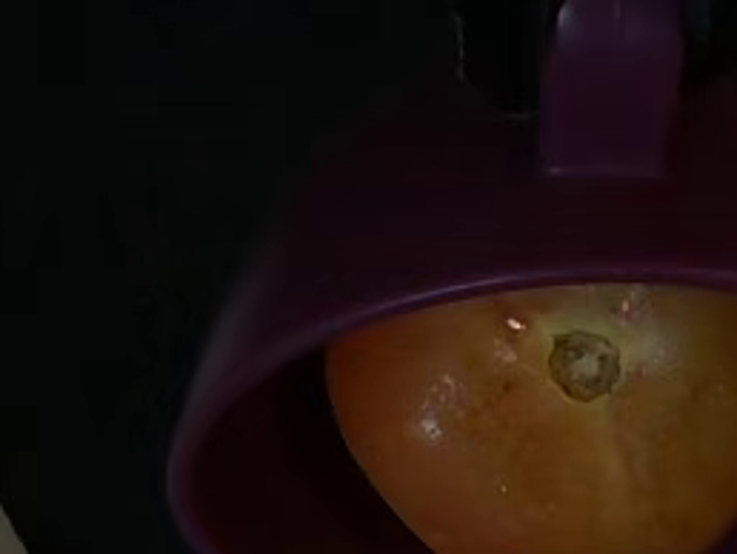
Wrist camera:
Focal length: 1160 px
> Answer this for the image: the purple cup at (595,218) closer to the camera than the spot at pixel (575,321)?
yes
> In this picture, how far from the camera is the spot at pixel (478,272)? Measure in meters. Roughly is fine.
0.09
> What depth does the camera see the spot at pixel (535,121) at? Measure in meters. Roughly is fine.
0.10
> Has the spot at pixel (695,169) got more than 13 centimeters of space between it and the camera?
no
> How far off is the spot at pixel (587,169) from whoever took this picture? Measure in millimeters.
97
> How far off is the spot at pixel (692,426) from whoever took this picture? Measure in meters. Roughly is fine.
0.13
